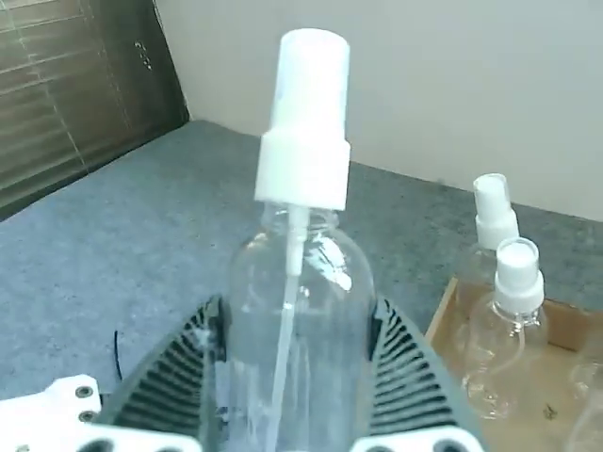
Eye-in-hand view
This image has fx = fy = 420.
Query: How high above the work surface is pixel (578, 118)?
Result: It's 9.8 cm up.
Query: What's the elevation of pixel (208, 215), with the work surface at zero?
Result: It's 0.0 cm up.
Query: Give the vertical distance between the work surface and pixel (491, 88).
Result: It's 11.6 cm up.
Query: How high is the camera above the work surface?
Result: It's 28.8 cm up.
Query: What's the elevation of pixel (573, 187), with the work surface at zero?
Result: It's 3.1 cm up.
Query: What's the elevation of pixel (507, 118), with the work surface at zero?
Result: It's 8.8 cm up.
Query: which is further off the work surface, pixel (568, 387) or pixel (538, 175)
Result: It's pixel (538, 175).
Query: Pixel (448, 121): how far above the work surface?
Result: It's 7.6 cm up.
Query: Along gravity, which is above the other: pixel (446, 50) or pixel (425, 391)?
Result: Pixel (425, 391) is higher.
